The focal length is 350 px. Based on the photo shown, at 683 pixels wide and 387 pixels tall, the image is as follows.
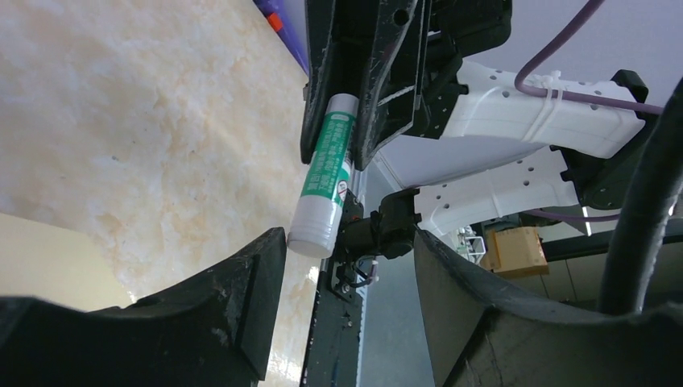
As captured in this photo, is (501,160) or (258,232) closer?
(258,232)

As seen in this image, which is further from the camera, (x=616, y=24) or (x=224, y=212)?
(x=616, y=24)

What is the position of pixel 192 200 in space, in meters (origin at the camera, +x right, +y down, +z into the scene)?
(-0.159, 0.007, 0.355)

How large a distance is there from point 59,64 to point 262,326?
0.994ft

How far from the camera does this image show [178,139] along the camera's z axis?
14.17 inches

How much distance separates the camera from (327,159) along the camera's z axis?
0.153 m

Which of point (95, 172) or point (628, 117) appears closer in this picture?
point (95, 172)

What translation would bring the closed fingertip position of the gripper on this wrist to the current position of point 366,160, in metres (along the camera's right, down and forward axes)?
(0.009, -0.035, 0.015)

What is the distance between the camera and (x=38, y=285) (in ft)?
0.756

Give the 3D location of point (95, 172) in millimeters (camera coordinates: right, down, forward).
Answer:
(-205, -17, 280)

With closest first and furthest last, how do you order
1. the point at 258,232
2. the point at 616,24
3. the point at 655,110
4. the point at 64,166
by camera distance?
1. the point at 64,166
2. the point at 655,110
3. the point at 258,232
4. the point at 616,24

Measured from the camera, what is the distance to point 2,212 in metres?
0.225

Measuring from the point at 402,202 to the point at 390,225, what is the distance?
3.9cm

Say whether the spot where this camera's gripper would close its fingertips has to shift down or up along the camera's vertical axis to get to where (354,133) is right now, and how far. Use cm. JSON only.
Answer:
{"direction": "up", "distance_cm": 4.7}

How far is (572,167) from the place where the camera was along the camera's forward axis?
0.398 m

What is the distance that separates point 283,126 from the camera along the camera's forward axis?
1.748ft

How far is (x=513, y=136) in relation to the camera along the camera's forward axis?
1.173ft

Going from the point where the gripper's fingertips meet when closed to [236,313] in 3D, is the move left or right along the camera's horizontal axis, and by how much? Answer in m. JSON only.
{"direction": "left", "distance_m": 0.028}

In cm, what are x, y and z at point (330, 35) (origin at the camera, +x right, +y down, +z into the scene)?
(-0.9, -8.2, 18.1)

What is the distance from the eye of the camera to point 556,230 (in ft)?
13.513

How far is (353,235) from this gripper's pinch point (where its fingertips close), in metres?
0.419

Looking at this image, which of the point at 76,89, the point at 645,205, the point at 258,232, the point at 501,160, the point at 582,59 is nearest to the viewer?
the point at 645,205

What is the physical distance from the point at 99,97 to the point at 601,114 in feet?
1.498

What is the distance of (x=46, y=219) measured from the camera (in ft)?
0.804

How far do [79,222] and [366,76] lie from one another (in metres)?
0.245

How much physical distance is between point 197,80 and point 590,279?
4.875 m

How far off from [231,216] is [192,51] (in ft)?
0.663
